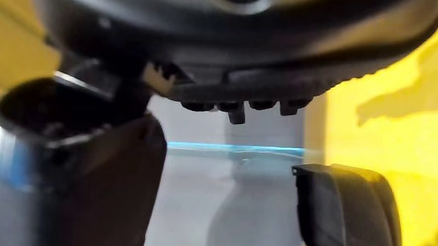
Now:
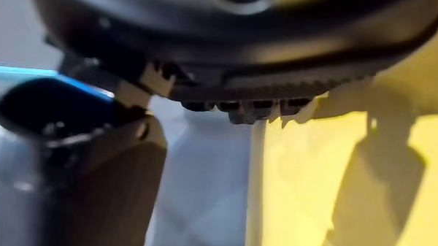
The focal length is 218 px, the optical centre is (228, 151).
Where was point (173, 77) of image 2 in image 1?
on the gripper
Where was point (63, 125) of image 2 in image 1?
on the gripper
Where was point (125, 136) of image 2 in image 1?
on the gripper
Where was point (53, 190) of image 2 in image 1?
on the gripper
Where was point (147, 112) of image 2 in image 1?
on the gripper
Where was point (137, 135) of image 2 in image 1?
on the gripper
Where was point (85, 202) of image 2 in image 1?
on the gripper
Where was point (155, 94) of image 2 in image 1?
on the gripper
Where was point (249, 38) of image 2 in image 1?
on the gripper
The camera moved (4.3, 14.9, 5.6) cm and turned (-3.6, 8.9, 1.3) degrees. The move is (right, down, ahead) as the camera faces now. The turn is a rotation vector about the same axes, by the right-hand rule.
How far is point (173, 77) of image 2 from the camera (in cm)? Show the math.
In image 1: it moves with the camera, so can't triangulate
Depth by eye ≈ 6.2 cm
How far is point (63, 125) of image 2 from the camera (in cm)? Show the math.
In image 1: it moves with the camera, so can't triangulate
Depth by eye ≈ 4.5 cm
